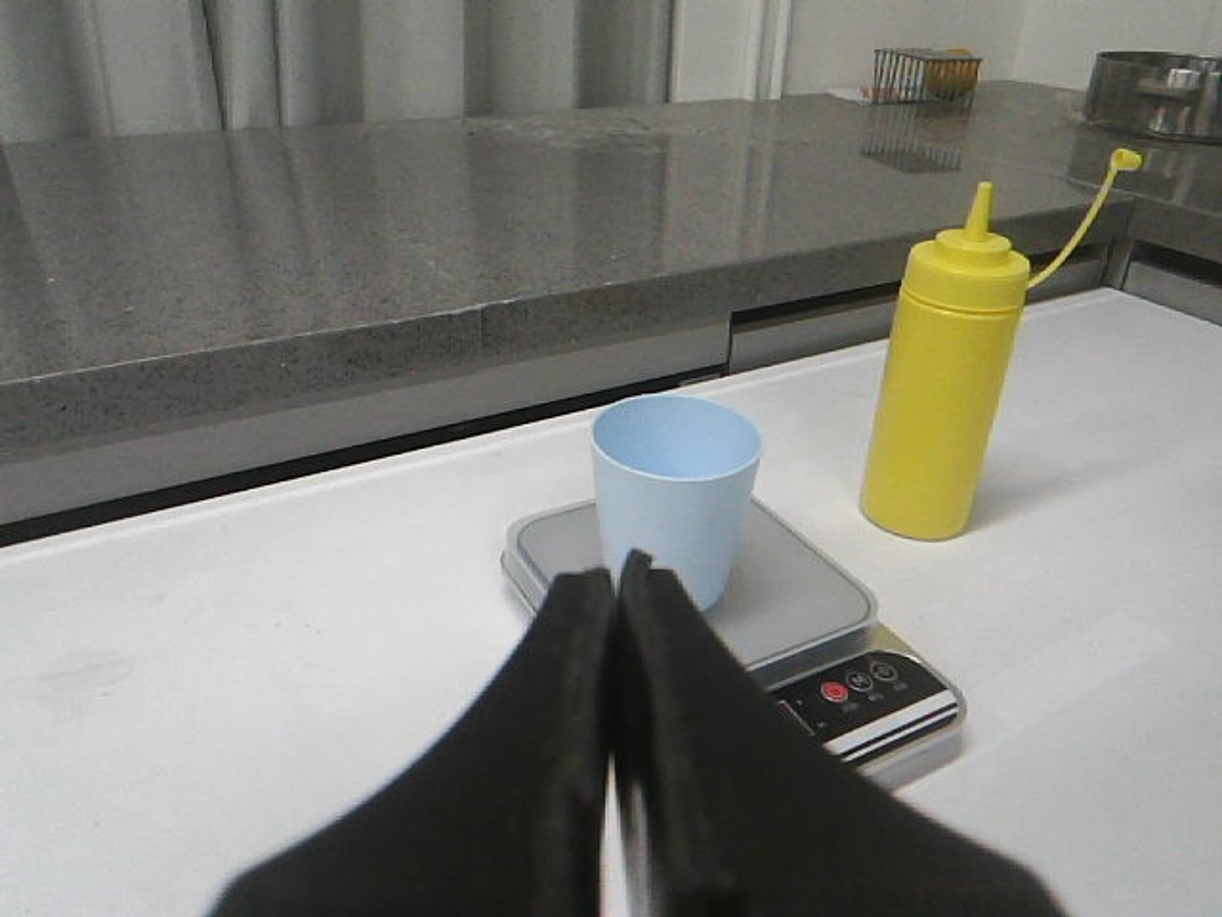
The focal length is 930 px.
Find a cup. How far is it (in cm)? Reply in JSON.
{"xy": [676, 457], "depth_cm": 45.0}
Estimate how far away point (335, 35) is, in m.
1.13
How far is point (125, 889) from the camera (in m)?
0.34
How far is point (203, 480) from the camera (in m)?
0.57
